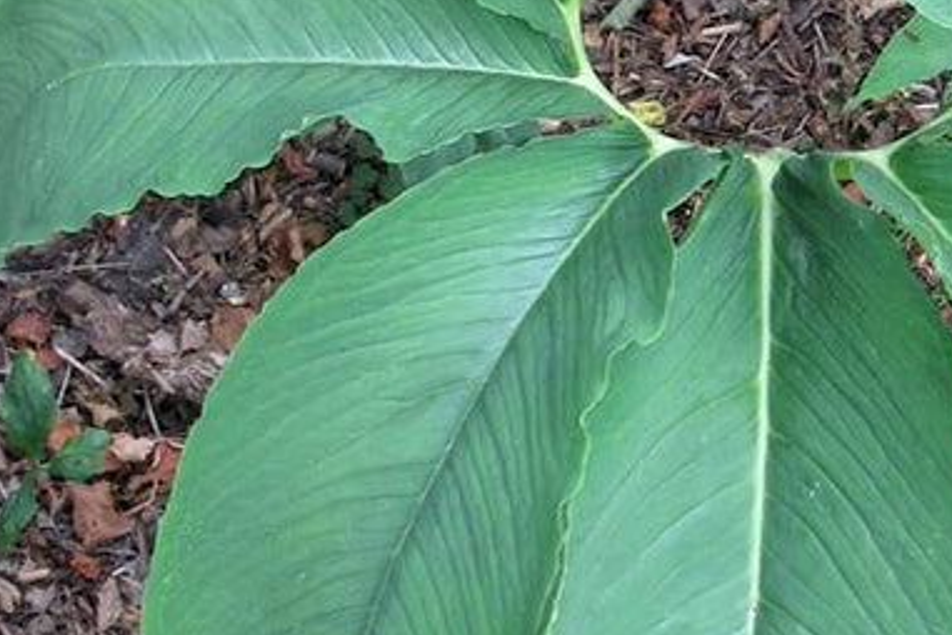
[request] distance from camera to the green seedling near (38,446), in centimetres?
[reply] roughly 103.4 centimetres
